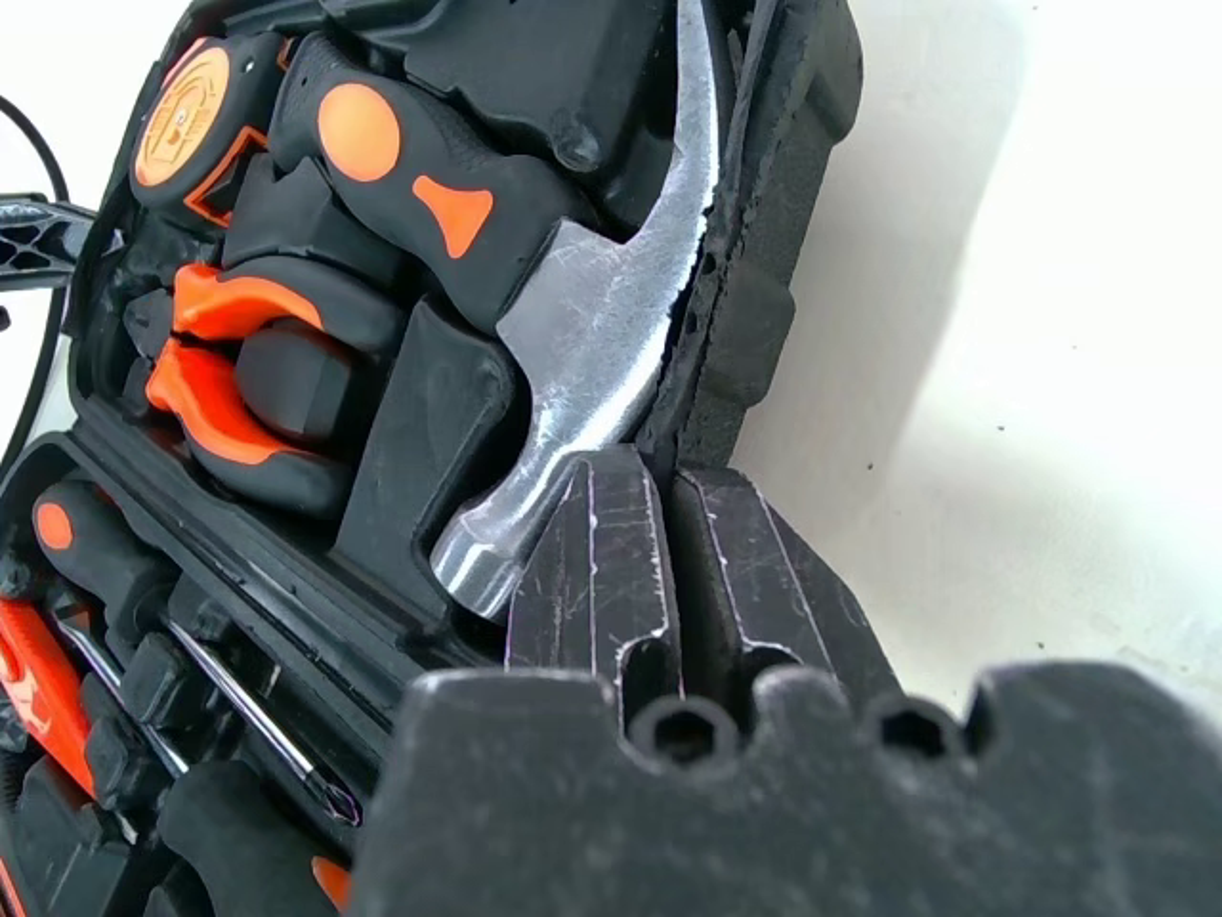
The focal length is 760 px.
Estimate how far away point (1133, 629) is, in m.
0.10
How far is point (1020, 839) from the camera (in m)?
0.04
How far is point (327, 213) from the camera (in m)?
0.14
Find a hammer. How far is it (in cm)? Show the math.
Position in the image: (592, 323)
Endpoints: (445, 587), (717, 107)
Apparent size = √((717 - 445)² + (587 - 107)²) = 552 px
Physical size ≈ 7.7 cm
Distance = focal length · physical size / apparent size = 760 · 7.7 / 552 = 10.6 cm
